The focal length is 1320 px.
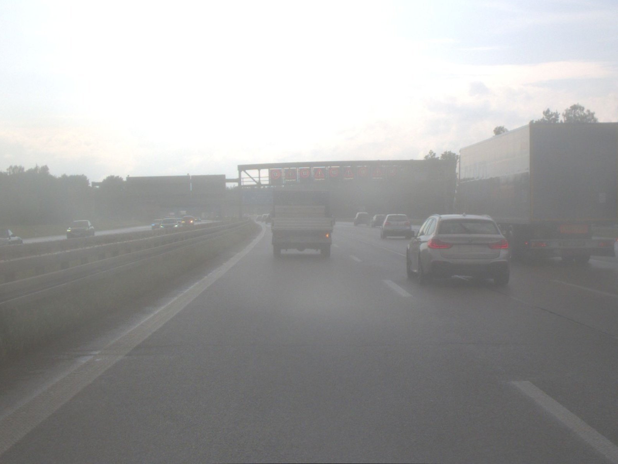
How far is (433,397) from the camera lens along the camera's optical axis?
1045 cm

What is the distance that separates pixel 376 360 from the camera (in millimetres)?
12866

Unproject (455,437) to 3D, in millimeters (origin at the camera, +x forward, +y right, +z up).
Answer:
(8472, 941, -1309)

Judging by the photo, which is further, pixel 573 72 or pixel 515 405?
pixel 573 72

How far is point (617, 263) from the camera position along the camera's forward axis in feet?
118

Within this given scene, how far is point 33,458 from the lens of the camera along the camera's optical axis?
7.74 m

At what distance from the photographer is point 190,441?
8.26m

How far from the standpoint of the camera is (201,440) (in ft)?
27.2

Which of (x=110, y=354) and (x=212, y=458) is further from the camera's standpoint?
(x=110, y=354)

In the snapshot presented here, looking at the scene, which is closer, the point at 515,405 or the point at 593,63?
the point at 515,405

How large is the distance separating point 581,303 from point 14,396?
27473 millimetres

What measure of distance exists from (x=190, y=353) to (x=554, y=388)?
4.23 metres

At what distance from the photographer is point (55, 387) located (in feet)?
35.3

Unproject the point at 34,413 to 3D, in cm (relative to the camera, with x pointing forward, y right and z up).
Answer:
(944, -195, -128)

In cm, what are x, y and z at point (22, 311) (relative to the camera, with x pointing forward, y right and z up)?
(1465, -317, -87)

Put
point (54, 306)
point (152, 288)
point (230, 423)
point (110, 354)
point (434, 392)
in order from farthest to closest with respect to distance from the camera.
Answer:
point (152, 288), point (54, 306), point (110, 354), point (434, 392), point (230, 423)

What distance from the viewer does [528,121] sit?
35998 millimetres

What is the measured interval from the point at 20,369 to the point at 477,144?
25.4 m

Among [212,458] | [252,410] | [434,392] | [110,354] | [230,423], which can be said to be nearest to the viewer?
[212,458]

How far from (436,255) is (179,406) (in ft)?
53.5

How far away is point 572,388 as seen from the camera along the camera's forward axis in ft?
36.0

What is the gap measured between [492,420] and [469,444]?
1.05 m

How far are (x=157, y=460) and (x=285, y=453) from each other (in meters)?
0.80
